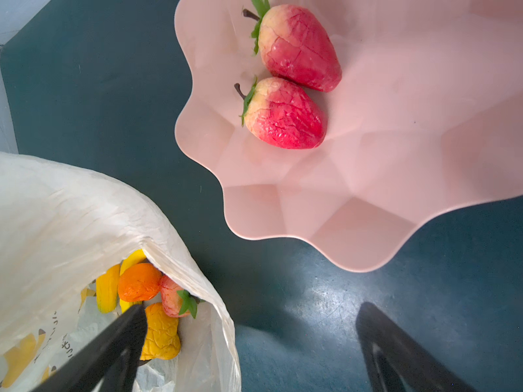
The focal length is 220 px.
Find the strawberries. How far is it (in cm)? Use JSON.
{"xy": [284, 114], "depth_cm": 17.6}
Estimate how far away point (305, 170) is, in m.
0.204
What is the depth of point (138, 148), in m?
0.341
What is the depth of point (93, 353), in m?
0.066
